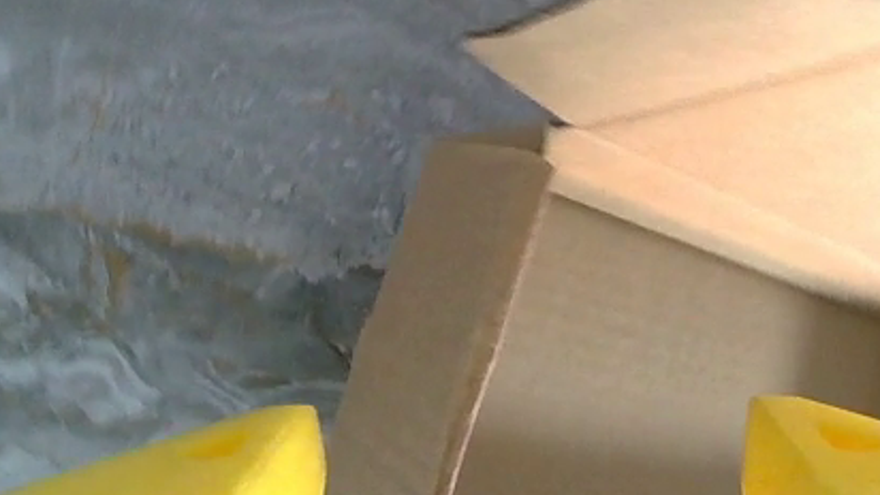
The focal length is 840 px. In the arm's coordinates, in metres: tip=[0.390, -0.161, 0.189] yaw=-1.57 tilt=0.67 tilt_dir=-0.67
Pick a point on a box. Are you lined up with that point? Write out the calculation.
Box: pixel (564, 372)
Going straight down, the gripper lands at: (274, 285)
Offset right in the picture ≈ 0.086 m
Offset up in the picture ≈ -0.029 m
Picture right, in the arm's axes = (cos(yaw), sin(yaw)) = (cos(-1.57), sin(-1.57)) = (0.001, -1.000)
Picture up, in the arm's axes = (-sin(yaw), cos(yaw)) = (1.000, 0.001)
Move = offset right * picture right + offset up * picture up = 0.086 * (0.001, -1.000) + (-0.029) * (1.000, 0.001) = (-0.029, -0.086) m
Goal = tip + move = (0.390, -0.161) + (-0.029, -0.086) = (0.361, -0.247) m
Distance to move = sqrt((-0.029)^2 + (-0.086)^2) = 0.091 m
Lined up (within 0.02 m)? 0.091 >= 0.02, so no
